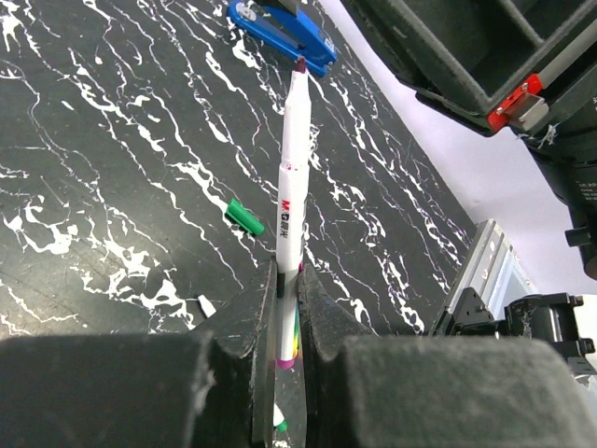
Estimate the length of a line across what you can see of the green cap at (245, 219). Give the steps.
Real size: about 4.0 cm
Endpoints: (228, 204), (260, 233)
Size in pixels = sqrt((260 - 228)^2 + (233 - 204)^2) = 43 px
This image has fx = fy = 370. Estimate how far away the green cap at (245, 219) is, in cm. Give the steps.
Depth = focal length * real size / size in pixels = 370 * 4.0 / 43 = 34.4 cm
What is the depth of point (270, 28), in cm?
47.2
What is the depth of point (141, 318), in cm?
26.9
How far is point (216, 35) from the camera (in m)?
0.424
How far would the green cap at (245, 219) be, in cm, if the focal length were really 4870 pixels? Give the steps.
Depth = focal length * real size / size in pixels = 4870 * 4.0 / 43 = 453.0 cm
